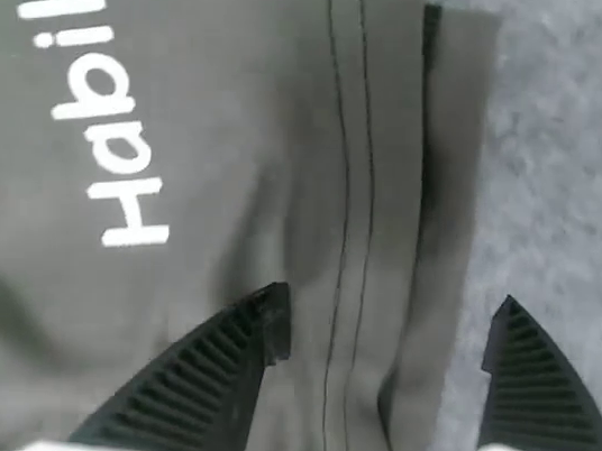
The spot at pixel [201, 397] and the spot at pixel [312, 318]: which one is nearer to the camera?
spot at pixel [201, 397]
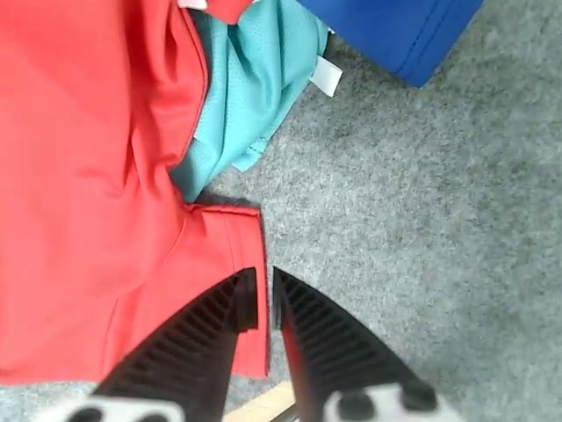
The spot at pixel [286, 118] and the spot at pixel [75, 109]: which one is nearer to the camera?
spot at pixel [75, 109]
